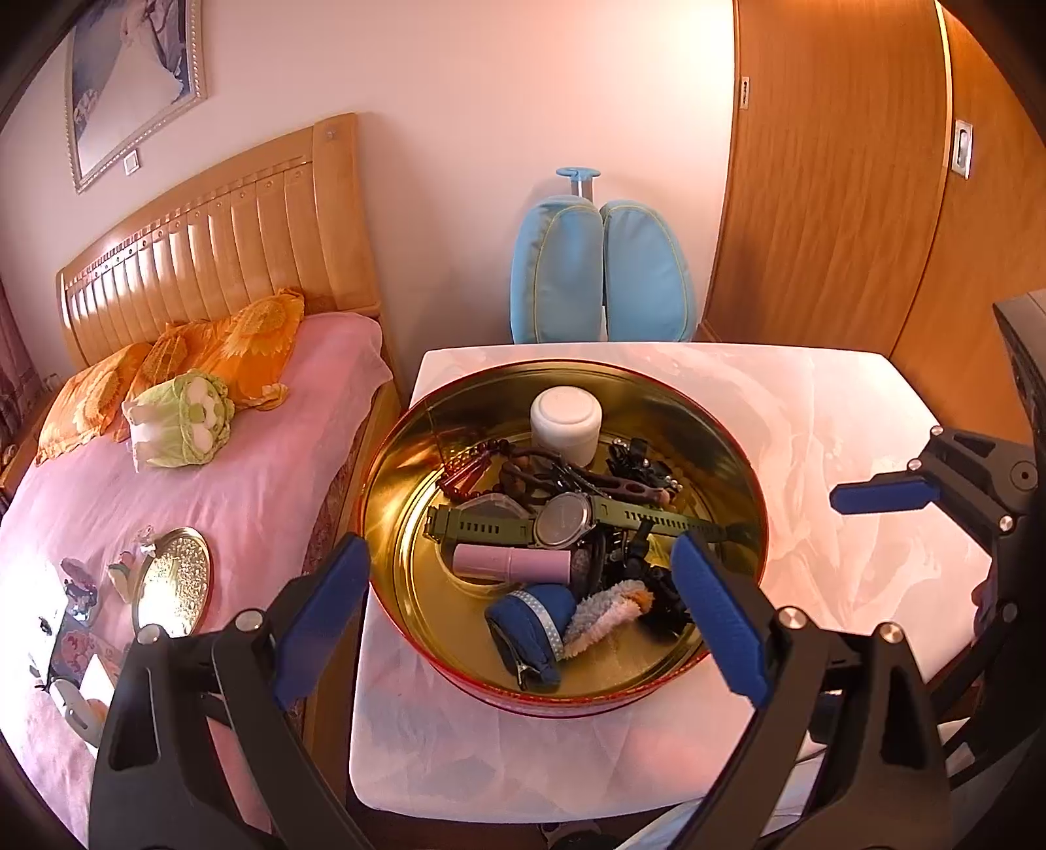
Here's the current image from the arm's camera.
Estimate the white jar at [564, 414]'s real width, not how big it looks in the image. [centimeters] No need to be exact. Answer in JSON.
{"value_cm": 6}
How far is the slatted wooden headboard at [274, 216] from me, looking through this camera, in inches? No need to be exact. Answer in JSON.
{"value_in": 34}
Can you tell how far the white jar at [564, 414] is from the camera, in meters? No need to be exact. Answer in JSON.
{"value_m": 0.32}
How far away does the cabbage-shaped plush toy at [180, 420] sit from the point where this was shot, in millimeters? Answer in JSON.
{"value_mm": 611}
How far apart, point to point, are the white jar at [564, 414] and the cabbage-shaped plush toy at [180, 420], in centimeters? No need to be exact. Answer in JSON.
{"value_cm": 80}
